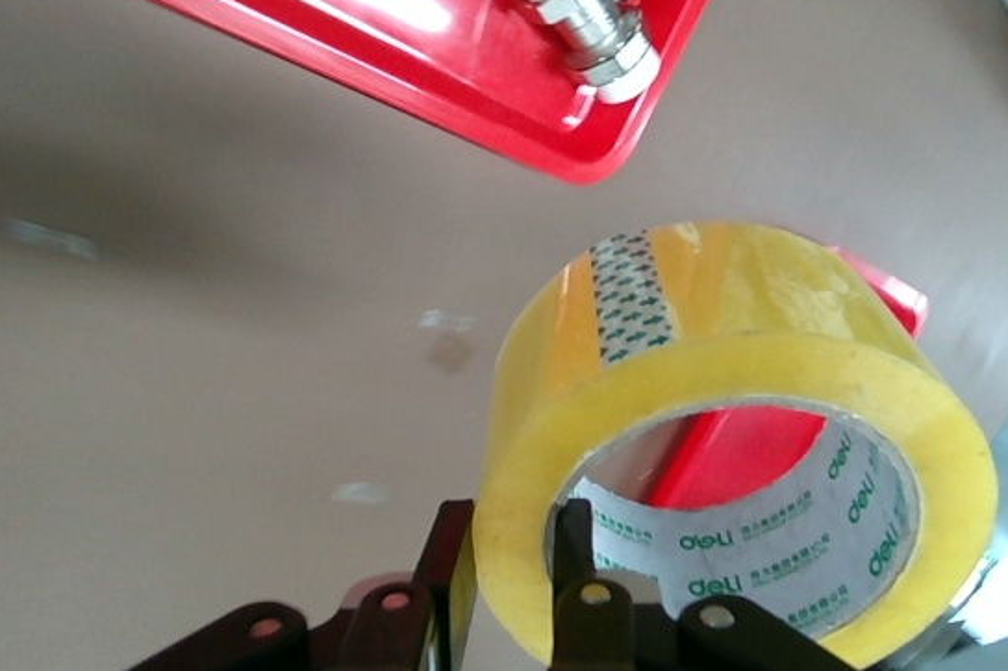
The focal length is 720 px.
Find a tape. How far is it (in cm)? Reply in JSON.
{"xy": [679, 321], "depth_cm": 13.2}
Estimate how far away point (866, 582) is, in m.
0.17
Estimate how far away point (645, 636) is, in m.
0.11
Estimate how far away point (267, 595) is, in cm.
46.5
